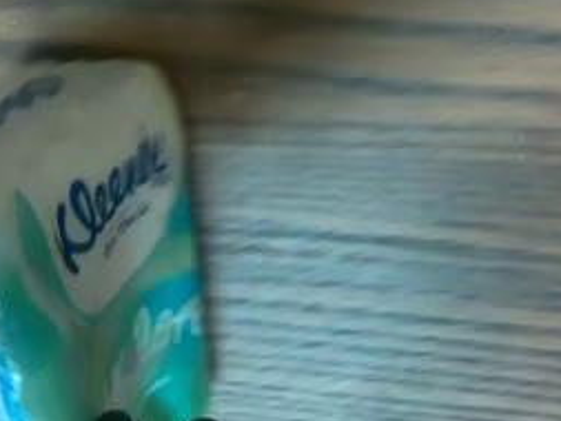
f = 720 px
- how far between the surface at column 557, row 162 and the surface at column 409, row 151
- 24 mm
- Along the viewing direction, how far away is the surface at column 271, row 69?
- 117 mm
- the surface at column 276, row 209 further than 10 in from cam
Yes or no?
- No
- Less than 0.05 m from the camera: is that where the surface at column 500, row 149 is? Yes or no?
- No
